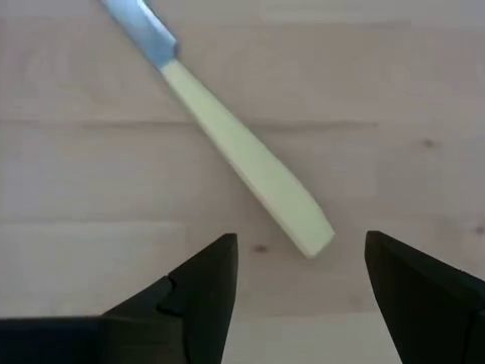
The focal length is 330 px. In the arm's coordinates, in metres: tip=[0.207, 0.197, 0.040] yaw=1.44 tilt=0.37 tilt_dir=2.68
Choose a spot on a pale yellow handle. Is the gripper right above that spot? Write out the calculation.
Pale yellow handle: at (289, 202)
Spot straight below the gripper: (281, 228)
Gap right in the image: about 0.004 m
Gap up in the image: about 0.012 m
Image right, in the arm's axes = (cos(yaw), sin(yaw)) = (cos(1.44), sin(1.44)) = (0.130, 0.991)
Image up, in the arm's axes = (-sin(yaw), cos(yaw)) = (-0.991, 0.130)
Move = gap right * image right + gap up * image up = 0.004 * (0.130, 0.991) + 0.012 * (-0.991, 0.130) = (-0.011, 0.006) m
Goal = tip + move = (0.207, 0.197) + (-0.011, 0.006) = (0.196, 0.203) m
Length of the move = sqrt((-0.011)^2 + 0.006^2) = 0.013 m
Lined up (within 0.02 m)? 0.013 < 0.02, so yes
